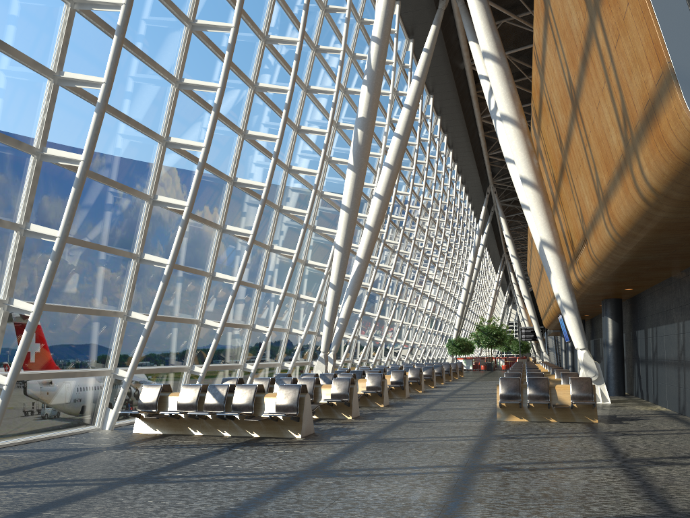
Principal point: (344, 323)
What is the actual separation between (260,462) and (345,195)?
35.5ft

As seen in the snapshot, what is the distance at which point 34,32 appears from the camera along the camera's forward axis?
26.7 ft

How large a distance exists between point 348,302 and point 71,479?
13033 mm

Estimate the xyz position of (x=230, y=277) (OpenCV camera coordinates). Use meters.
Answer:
(-2.62, -1.06, 13.64)

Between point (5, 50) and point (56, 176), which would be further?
point (56, 176)

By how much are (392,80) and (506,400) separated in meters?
14.0

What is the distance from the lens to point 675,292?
13.0m

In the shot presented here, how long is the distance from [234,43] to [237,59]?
2205mm

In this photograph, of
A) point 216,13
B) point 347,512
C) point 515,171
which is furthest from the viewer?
point 515,171

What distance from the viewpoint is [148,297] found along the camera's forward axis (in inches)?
467

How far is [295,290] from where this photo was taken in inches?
744

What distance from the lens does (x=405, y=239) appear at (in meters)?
31.5

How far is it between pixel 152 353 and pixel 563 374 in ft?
31.9

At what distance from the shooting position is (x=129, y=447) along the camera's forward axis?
353 inches

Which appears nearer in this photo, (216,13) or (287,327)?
(216,13)

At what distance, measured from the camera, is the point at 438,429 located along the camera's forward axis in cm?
1075

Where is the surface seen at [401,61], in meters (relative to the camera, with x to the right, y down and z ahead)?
(2.29, -10.56, 23.92)

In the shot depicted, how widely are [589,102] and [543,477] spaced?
5.38 meters

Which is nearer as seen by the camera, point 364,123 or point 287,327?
point 364,123

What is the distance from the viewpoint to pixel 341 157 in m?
20.1

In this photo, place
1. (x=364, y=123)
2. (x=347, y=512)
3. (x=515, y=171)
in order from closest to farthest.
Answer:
(x=347, y=512) → (x=364, y=123) → (x=515, y=171)

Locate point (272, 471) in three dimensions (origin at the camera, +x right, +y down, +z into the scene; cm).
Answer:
(-85, 174, 697)

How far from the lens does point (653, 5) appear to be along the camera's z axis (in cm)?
520
